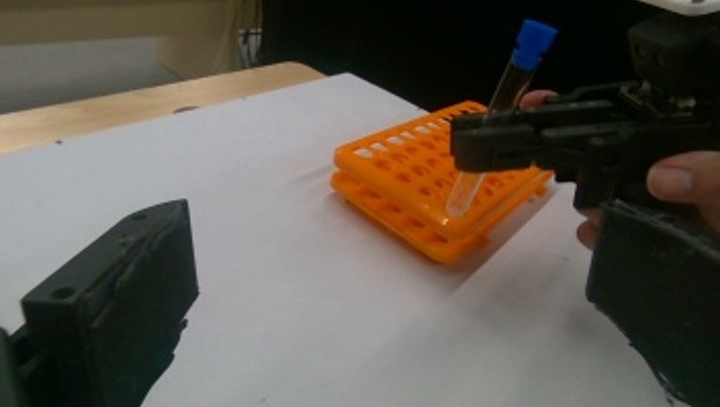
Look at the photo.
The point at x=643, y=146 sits 8 inches from the camera.
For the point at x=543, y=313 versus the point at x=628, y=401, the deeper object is the point at x=543, y=313.
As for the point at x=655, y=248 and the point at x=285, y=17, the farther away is the point at x=285, y=17.
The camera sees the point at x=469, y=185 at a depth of 12 inches.
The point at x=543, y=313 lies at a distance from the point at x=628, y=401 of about 3 inches.
